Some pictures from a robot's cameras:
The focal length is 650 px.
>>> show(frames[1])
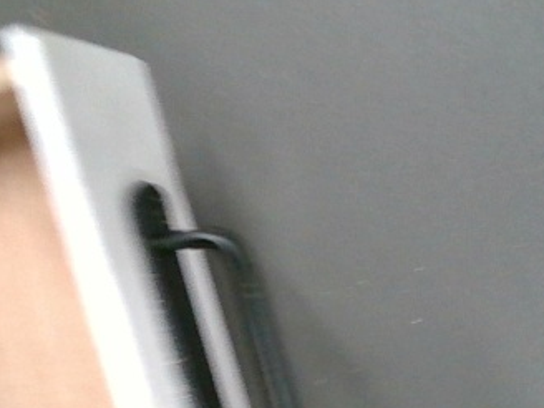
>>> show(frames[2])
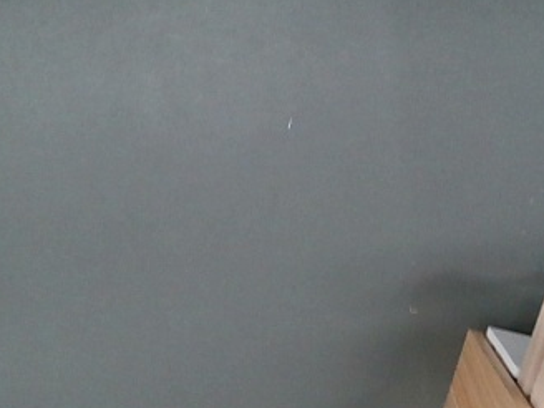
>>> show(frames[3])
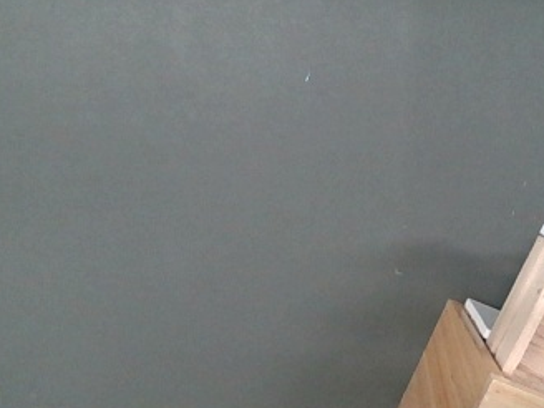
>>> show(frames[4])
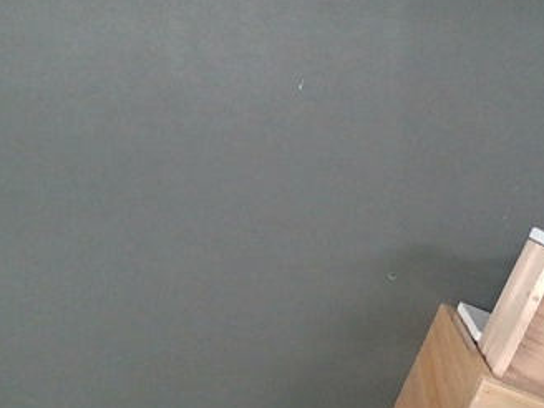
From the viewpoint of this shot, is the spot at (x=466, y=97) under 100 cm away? yes
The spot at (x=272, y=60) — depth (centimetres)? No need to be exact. around 62 cm
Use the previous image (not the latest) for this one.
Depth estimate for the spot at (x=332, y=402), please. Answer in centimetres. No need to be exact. around 65 cm
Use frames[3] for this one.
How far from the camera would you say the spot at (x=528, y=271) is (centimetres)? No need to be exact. around 47 cm
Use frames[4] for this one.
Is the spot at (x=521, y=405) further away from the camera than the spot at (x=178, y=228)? no
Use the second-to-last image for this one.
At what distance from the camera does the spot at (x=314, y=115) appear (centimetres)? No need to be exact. around 61 cm
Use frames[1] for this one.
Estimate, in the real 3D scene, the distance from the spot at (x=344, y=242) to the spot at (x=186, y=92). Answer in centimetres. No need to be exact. around 13 cm
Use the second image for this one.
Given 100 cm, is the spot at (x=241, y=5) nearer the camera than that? yes
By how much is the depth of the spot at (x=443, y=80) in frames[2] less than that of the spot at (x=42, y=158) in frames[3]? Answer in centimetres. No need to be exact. 9 cm
